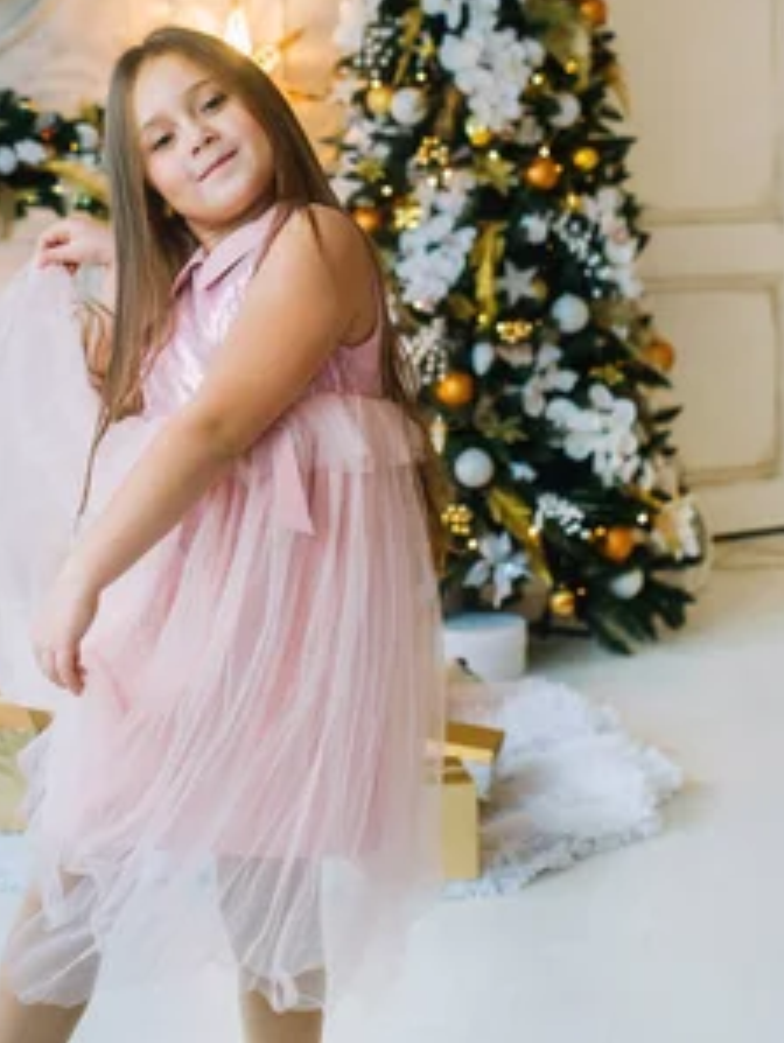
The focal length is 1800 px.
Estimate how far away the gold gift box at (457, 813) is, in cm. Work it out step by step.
Opposite edges: (460, 761), (460, 883)
Physical span ≈ 19.0 cm
Span in pixels = 883 − 761 = 122 px
Depth = focal length × physical span ÷ span in pixels = 1800 × 19.0 ÷ 122 = 280.3 cm
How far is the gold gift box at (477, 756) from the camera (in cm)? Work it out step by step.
Opposite edges: (480, 723), (481, 800)
Physical span ≈ 12.8 cm
Span in pixels = √((481 − 480)² + (800 − 723)²) = 77 px
Depth = focal length × physical span ÷ span in pixels = 1800 × 12.8 ÷ 77 = 299.2 cm
